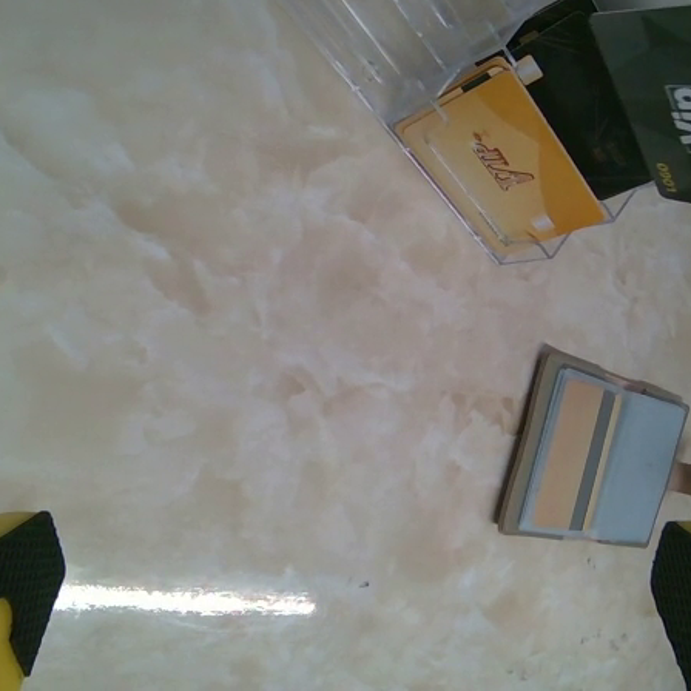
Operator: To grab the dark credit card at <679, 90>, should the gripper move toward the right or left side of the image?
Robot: right
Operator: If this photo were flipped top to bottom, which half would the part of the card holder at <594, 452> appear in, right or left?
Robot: right
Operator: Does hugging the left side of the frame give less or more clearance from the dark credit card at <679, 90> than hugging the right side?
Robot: more
